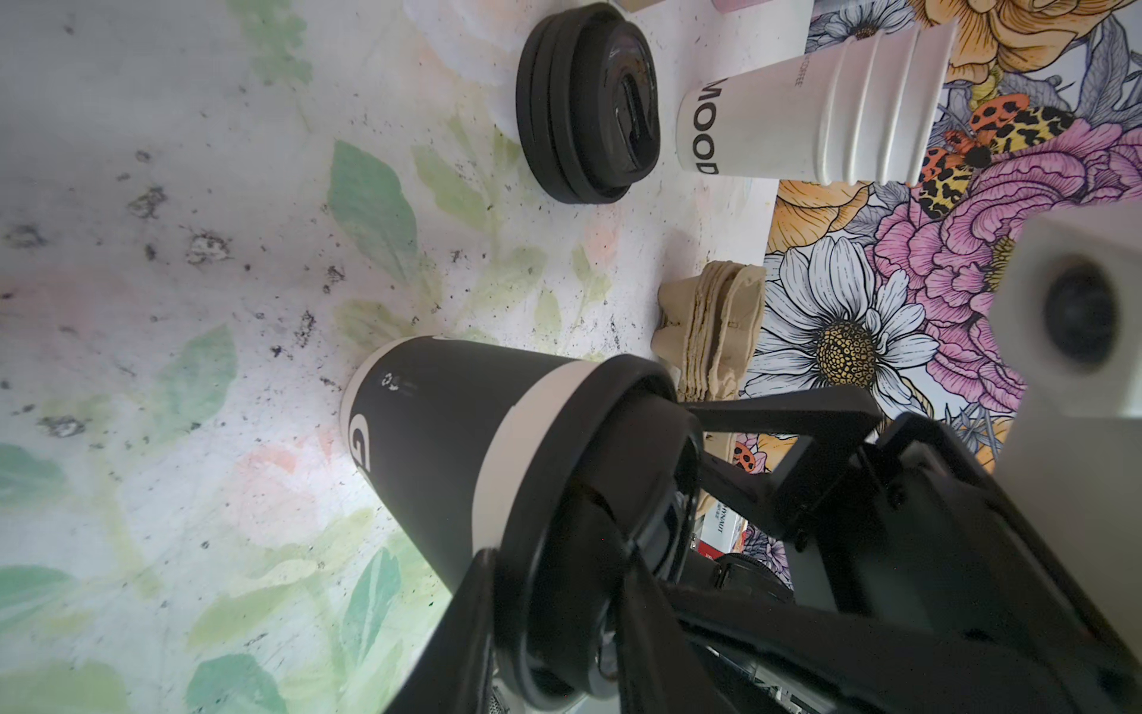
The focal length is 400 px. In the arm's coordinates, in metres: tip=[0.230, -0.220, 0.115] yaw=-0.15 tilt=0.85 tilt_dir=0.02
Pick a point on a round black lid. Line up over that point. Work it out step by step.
Round black lid: at (594, 495)
Going straight down, the gripper lands at: (355, 410)
Offset right in the image: about 0.005 m
Offset up in the image: about 0.021 m (as if seen from straight overhead; perspective puts the point's pixel below the landing spot)
Image right, in the arm's axes = (cos(yaw), sin(yaw)) = (cos(-0.15), sin(-0.15)) = (0.989, -0.149)
Image up, in the arm's axes = (-sin(yaw), cos(yaw)) = (0.149, 0.989)
Move = offset right * image right + offset up * image up = 0.005 * (0.989, -0.149) + 0.021 * (0.149, 0.989) = (0.008, 0.020) m
Goal = tip + move = (0.230, -0.220) + (0.008, 0.020) = (0.238, -0.200) m
Distance to move = sqrt(0.008^2 + 0.020^2) = 0.022 m
Lined up already (within 0.02 m)? 0.022 >= 0.02, so no
